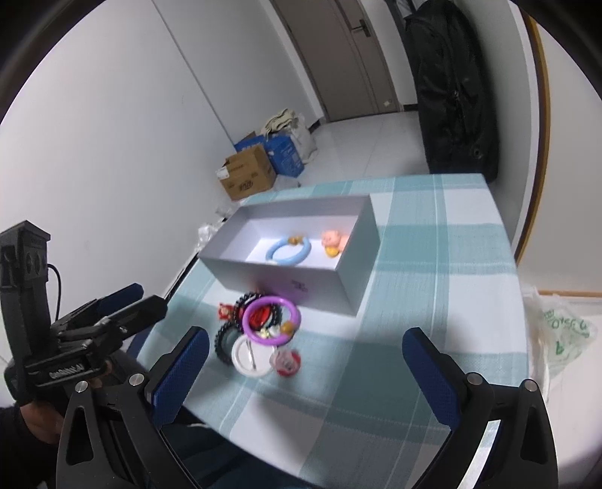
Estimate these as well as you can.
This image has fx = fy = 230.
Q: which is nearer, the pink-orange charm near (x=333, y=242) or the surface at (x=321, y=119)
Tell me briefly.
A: The pink-orange charm near (x=333, y=242) is in front.
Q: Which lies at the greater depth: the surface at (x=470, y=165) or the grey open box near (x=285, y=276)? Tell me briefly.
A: It would be the surface at (x=470, y=165).
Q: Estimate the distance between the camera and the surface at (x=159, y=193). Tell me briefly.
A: It's roughly 36.9 inches from the lens.
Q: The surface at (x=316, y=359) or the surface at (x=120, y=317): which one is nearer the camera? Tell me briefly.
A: The closer one is the surface at (x=120, y=317).
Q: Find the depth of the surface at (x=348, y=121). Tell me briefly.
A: It's about 83.6 inches away.
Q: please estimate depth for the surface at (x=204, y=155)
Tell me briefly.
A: Looks like 45.0 inches.
